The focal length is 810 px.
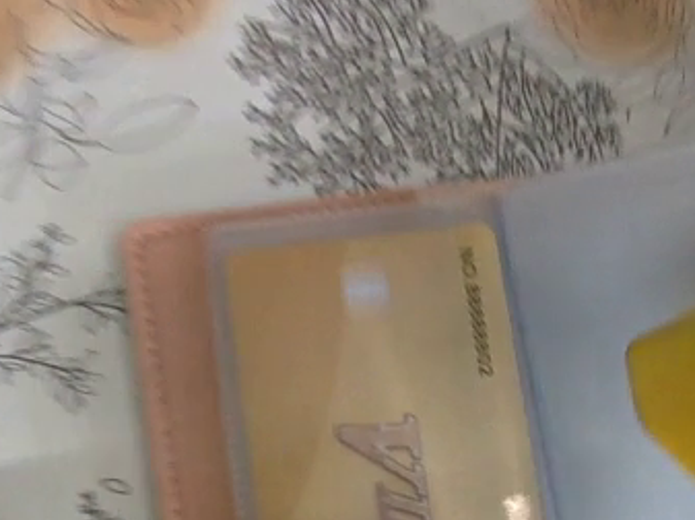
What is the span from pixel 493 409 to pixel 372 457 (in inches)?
1.07

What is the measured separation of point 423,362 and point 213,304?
0.04 metres

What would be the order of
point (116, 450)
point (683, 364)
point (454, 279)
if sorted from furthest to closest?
point (454, 279), point (116, 450), point (683, 364)

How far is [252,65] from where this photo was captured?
0.546 feet

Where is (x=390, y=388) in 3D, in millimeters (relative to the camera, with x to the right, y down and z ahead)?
(8, 26, 161)

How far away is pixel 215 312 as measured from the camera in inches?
6.12

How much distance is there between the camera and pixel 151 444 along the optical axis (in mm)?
148

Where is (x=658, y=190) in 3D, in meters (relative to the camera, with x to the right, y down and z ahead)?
(0.067, -0.015, 0.178)

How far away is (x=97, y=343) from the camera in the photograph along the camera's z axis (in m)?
0.15

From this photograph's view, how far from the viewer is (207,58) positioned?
0.16m

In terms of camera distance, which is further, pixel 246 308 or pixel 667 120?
pixel 667 120

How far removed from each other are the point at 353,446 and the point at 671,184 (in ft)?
0.29

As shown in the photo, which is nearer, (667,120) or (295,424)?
(295,424)

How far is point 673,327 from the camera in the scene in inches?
4.57

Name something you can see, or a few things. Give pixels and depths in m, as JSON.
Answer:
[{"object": "golden credit card", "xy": [386, 459], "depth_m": 0.158}]

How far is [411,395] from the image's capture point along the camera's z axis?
0.16 metres

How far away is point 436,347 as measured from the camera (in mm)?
164

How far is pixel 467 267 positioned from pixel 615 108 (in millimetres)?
52
